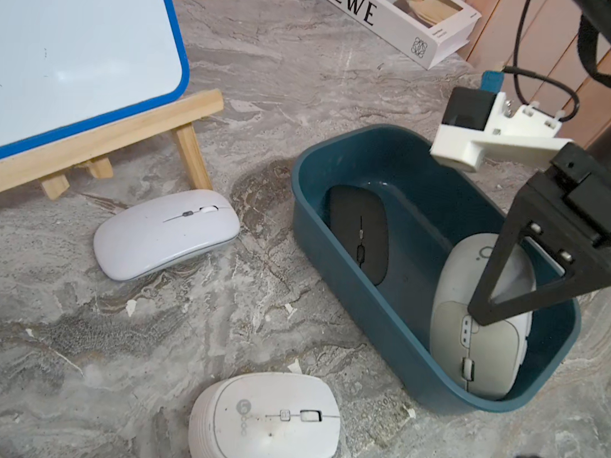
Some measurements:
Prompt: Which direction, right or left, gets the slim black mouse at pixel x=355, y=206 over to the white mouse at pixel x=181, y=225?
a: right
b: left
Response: b

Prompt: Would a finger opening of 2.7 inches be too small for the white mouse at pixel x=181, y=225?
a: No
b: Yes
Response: a

